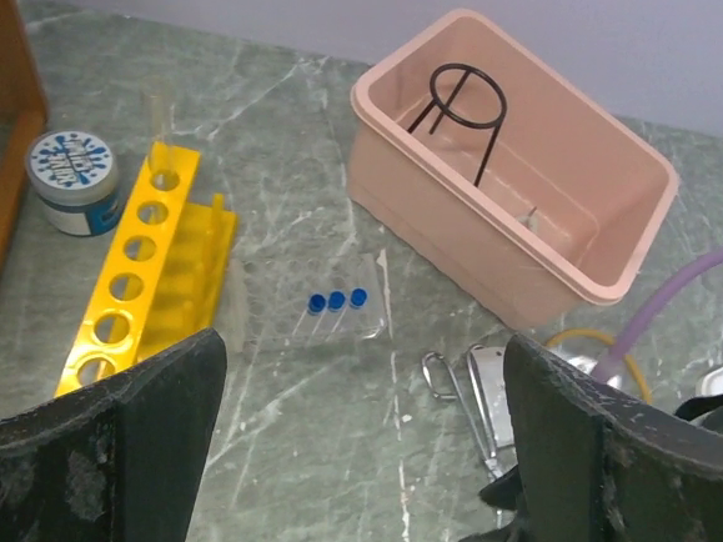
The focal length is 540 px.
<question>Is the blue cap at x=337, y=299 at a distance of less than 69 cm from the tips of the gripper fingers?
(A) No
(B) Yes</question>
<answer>(B) Yes</answer>
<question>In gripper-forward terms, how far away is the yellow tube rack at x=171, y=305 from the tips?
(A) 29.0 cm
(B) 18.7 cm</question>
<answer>(B) 18.7 cm</answer>
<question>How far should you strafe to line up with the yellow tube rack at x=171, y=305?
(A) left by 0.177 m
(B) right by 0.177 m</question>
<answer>(A) left by 0.177 m</answer>
